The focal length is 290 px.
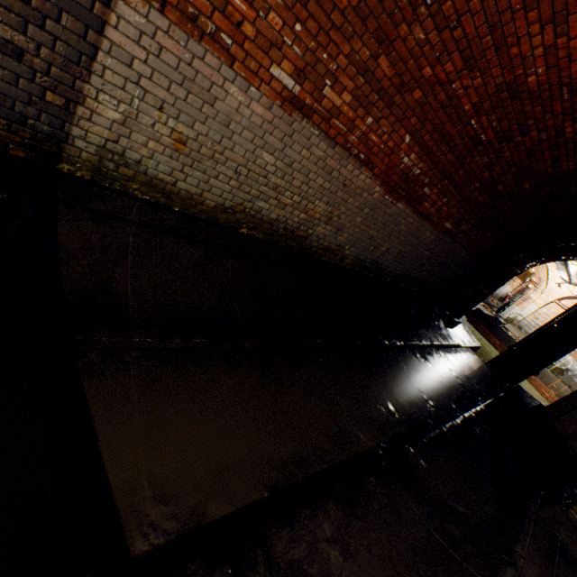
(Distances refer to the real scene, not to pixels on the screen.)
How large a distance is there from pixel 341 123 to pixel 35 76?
2907mm

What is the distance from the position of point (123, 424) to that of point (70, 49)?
9.31 ft

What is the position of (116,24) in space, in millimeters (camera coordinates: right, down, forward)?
(-1291, -1982, 2168)

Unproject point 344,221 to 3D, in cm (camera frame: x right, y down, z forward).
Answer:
(95, -113, 487)

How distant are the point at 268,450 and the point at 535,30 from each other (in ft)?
16.0

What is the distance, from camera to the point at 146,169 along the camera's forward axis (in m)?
2.99

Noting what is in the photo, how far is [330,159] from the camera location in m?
3.83

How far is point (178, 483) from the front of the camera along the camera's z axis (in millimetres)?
2090

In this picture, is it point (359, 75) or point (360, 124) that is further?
point (360, 124)

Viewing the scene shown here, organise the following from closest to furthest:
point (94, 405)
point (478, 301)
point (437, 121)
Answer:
point (94, 405)
point (437, 121)
point (478, 301)

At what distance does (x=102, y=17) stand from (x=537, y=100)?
16.0ft

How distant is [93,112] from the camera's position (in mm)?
2482

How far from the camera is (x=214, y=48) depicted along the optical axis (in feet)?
8.20

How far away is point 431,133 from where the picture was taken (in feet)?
13.5

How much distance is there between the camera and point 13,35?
2008 millimetres

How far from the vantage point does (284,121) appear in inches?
126

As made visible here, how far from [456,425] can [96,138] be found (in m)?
6.52

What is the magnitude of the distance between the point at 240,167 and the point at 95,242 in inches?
68.6

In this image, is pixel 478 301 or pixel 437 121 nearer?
pixel 437 121

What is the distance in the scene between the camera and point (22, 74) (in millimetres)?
2156

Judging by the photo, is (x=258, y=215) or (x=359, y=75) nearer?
(x=359, y=75)

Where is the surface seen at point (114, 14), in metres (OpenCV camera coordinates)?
(-1.29, -2.02, 2.13)

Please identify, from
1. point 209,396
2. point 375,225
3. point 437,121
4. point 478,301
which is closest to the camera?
point 209,396
